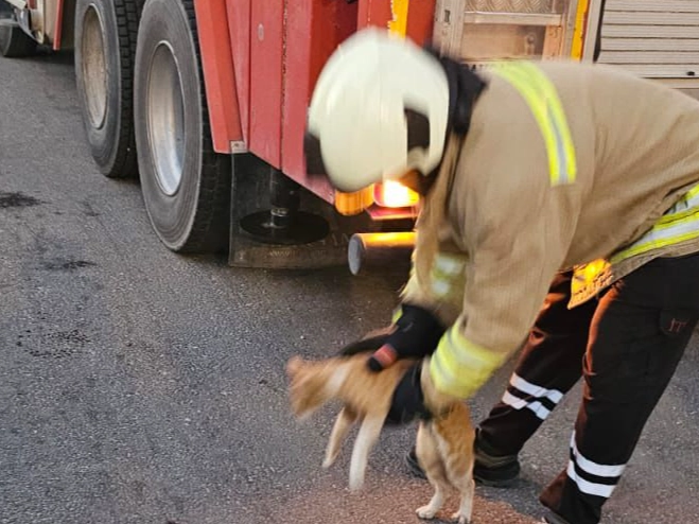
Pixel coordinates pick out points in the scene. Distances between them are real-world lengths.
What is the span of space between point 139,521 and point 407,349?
1.06 m

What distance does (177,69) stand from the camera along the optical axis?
442 cm

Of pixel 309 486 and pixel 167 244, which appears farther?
pixel 167 244

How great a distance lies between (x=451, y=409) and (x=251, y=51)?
1823 millimetres

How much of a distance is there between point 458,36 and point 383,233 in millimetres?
800

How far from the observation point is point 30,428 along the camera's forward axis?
3.18 m

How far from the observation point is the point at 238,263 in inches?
179

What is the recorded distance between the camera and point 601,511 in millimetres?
2897

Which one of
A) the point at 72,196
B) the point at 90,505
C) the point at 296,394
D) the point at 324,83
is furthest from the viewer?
the point at 72,196

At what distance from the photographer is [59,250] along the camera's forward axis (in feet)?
15.3

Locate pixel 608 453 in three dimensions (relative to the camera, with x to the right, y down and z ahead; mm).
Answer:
(713, 527, 2499)

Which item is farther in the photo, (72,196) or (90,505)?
(72,196)

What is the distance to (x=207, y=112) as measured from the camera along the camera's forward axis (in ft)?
13.6

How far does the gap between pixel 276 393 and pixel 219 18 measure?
5.41ft

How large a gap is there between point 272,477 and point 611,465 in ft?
3.64

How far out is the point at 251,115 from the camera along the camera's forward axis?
3796 mm

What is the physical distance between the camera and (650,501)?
3021mm

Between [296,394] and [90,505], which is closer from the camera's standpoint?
[296,394]

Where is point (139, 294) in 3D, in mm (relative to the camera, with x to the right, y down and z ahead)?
(-987, 152, 4261)

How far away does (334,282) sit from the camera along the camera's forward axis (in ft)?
15.0

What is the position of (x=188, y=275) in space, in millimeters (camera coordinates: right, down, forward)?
(-799, 66, 4495)

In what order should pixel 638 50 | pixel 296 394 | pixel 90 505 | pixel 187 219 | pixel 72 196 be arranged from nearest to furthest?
pixel 296 394 → pixel 90 505 → pixel 638 50 → pixel 187 219 → pixel 72 196

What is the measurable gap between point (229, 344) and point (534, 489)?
4.79 ft
